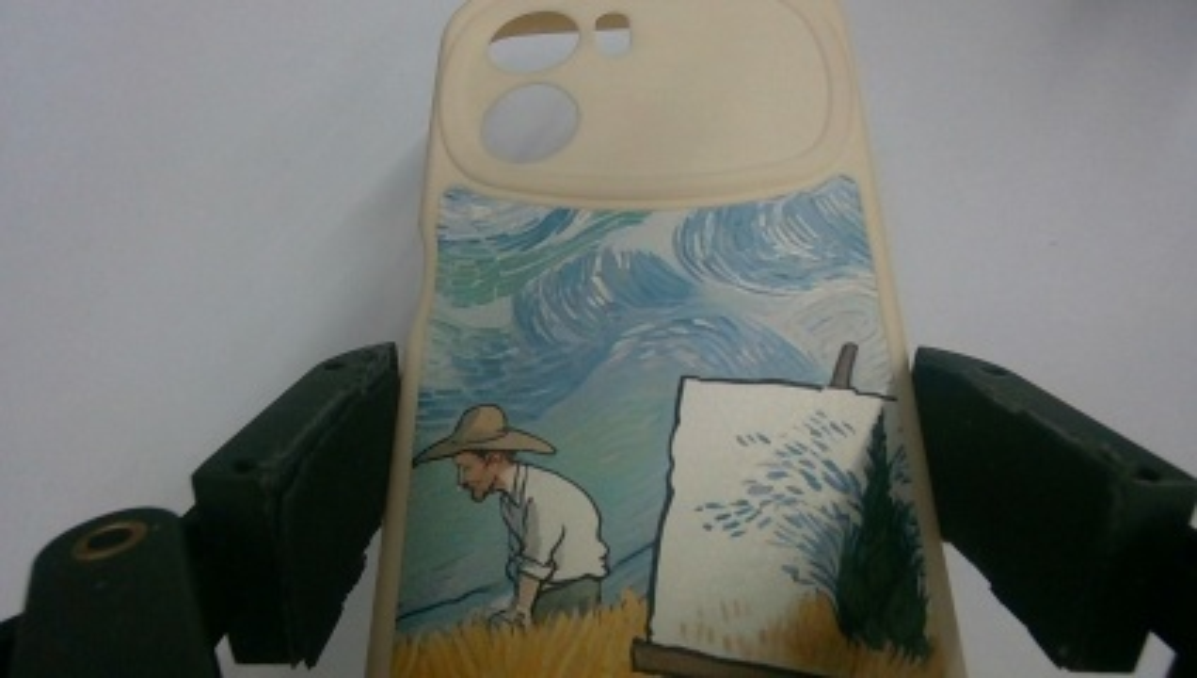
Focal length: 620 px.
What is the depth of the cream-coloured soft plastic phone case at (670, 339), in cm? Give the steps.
Real span ≈ 7.2 cm
Edges: (410, 339), (901, 339)
Span in pixels = 901 − 410 = 491 px
Depth = focal length × real span ÷ span in pixels = 620 × 7.2 ÷ 491 = 9.1 cm
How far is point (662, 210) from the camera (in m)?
0.10
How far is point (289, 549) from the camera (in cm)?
6.4
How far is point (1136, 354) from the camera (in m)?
0.16
